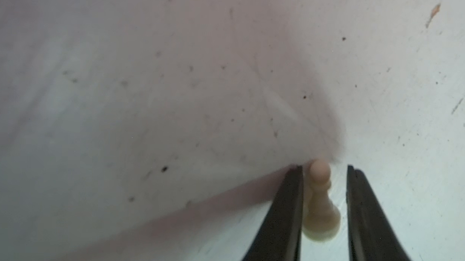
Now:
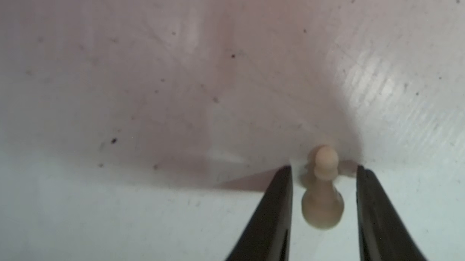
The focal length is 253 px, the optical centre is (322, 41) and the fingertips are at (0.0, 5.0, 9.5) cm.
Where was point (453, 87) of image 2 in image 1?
[422, 142]
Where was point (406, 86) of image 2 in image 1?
[399, 138]
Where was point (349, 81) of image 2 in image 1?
[369, 129]
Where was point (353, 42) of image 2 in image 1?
[379, 100]
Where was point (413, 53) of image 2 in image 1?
[408, 114]
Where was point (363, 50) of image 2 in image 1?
[383, 107]
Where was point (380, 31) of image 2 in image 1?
[396, 95]
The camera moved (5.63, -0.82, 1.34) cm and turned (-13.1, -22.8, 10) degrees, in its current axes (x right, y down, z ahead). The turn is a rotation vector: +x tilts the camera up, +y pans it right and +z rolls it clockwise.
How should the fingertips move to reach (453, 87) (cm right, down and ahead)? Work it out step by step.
Match in image 1: (422, 142)
Lens distortion: small
With the camera's turn undone = (422, 142) rotated by (13.1, 22.8, -10) degrees = (573, 66)
Disparity in x = 573 - 453 = 120 px
Pixels from centre = 573 - 322 = 251 px
Depth = (focal length × move right - pixels from centre × move ahead) / disparity = (253 × 5.63 - 251 × 1.34) / 120 = (1424.39 - 336.34) / 120 = 1088.05 / 120 = 9.1 cm
Right of the camera = (x - centre x) × depth / focal length = (453 - 322) × 9.1 / 253 = 4.7 cm
Down from the camera = (y - centre y) × depth / focal length = (87 - 41) × 9.1 / 253 = 1.7 cm
Offset = (right, down, depth) - fingertips = (4.7, 1.7, 9.1) - (0.0, 5.0, 9.5) = (4.7, -3.3, -0.4) cm
Is that point where the fingertips would close? no
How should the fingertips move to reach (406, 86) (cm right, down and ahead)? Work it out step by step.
Match in image 1: (399, 138)
Lens distortion: small
With the camera's turn undone = (399, 138) rotated by (13.1, 22.8, -10) degrees = (537, 64)
Disparity in x = 537 - 406 = 131 px
Pixels from centre = 537 - 322 = 215 px
Depth = (focal length × move right - pixels from centre × move ahead) / disparity = (253 × 5.63 - 215 × 1.34) / 131 = (1424.39 - 288.1) / 131 = 1136.29 / 131 = 8.7 cm
Right of the camera = (x - centre x) × depth / focal length = (406 - 322) × 8.7 / 253 = 2.9 cm
Down from the camera = (y - centre y) × depth / focal length = (86 - 41) × 8.7 / 253 = 1.5 cm
Offset = (right, down, depth) - fingertips = (2.9, 1.5, 8.7) - (0.0, 5.0, 9.5) = (2.9, -3.5, -0.8) cm
Is that point where the fingertips would close? no
